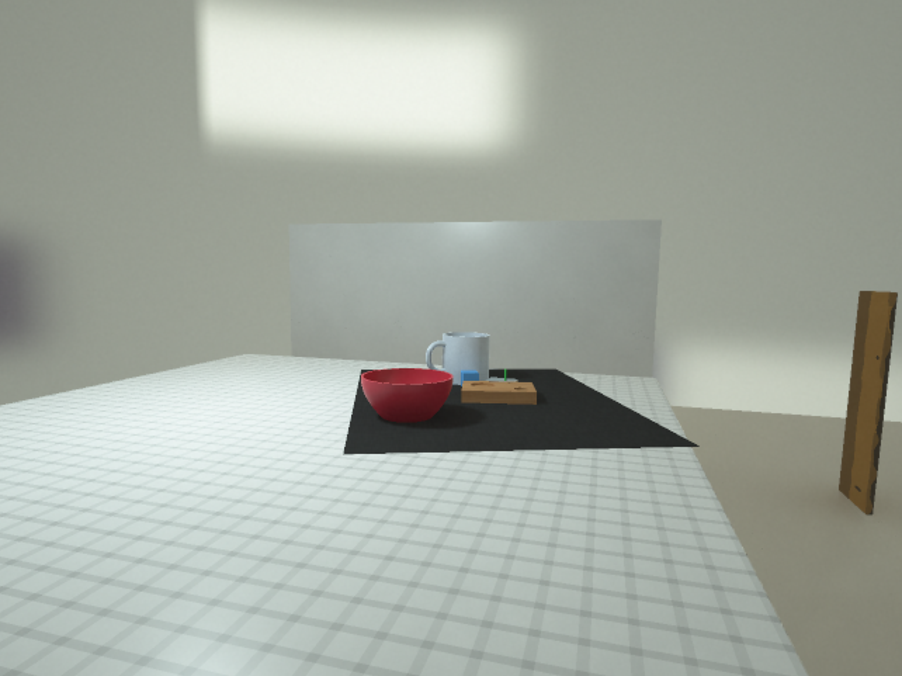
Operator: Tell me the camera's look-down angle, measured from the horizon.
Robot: 6°.
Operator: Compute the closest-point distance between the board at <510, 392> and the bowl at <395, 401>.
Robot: 6 cm.
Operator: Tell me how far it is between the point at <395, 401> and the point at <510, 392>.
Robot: 22 cm.
